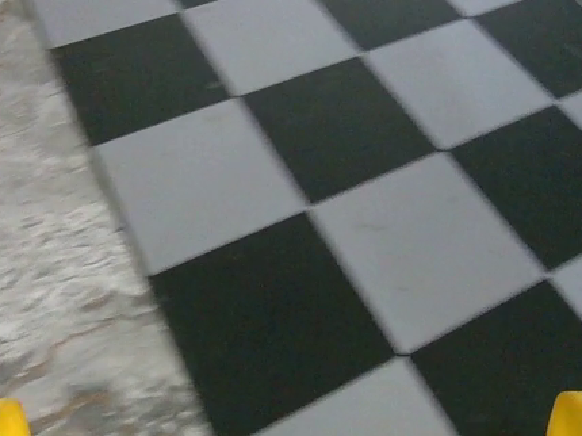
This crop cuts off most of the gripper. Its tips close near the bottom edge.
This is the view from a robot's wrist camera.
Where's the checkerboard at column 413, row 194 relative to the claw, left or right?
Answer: Right for the checkerboard at column 413, row 194.
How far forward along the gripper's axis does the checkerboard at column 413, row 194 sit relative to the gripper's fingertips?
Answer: 0.050 m or so.
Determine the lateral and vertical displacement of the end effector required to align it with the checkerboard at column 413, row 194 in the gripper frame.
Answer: It's 0.030 m to the right and 0.023 m up.
